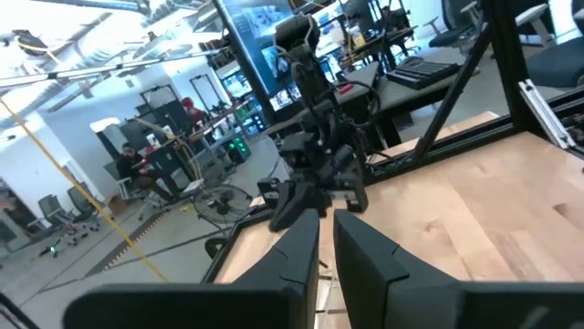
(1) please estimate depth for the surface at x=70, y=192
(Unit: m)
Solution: The depth of the surface at x=70, y=192 is 5.1 meters.
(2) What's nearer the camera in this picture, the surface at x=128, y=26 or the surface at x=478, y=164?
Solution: The nearer to the camera, of the surface at x=128, y=26 and the surface at x=478, y=164, is the surface at x=478, y=164.
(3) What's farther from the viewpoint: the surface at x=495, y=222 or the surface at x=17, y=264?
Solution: Between the surface at x=495, y=222 and the surface at x=17, y=264, the one lying at greater depth is the surface at x=17, y=264.
